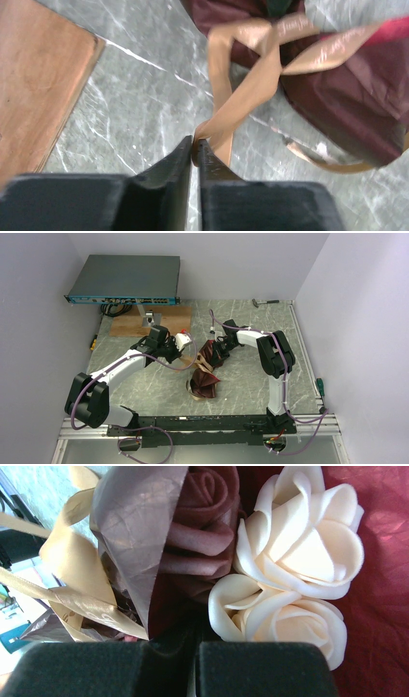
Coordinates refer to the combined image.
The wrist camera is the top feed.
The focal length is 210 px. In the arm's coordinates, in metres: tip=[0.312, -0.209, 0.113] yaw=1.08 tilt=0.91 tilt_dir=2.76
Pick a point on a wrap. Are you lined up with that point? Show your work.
Wrap: at (347, 101)
Where the gripper would land if lowered straight down: (209, 132)
Error right in the image ≈ 0.116 m
Error up in the image ≈ 0.030 m
Image right, in the arm's axes = (cos(yaw), sin(yaw)) = (cos(1.08), sin(1.08)) = (0.471, 0.882)
Image up, in the arm's axes = (-sin(yaw), cos(yaw)) = (-0.882, 0.471)
Move = error right × image right + error up × image up = 0.116 × (0.471, 0.882) + 0.030 × (-0.882, 0.471) = (0.028, 0.116) m
Goal = tip + move = (0.312, -0.209) + (0.028, 0.116) = (0.340, -0.093) m
Length of the move = √(0.028² + 0.116²) = 0.119 m
Lined up (within 0.02 m)? 0.119 ≥ 0.02, so no
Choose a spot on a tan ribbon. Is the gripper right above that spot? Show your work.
Tan ribbon: at (251, 84)
Where the gripper would land if lowered straight down: (209, 132)
Error right in the image ≈ 0.040 m
Error up in the image ≈ 0.043 m
Image right, in the arm's axes = (cos(yaw), sin(yaw)) = (cos(1.08), sin(1.08)) = (0.471, 0.882)
Image up, in the arm's axes = (-sin(yaw), cos(yaw)) = (-0.882, 0.471)
Move = error right × image right + error up × image up = 0.040 × (0.471, 0.882) + 0.043 × (-0.882, 0.471) = (-0.019, 0.056) m
Goal = tip + move = (0.312, -0.209) + (-0.019, 0.056) = (0.293, -0.153) m
Length of the move = √((-0.019)² + 0.056²) = 0.059 m
Lined up (within 0.02 m)? 0.059 ≥ 0.02, so no
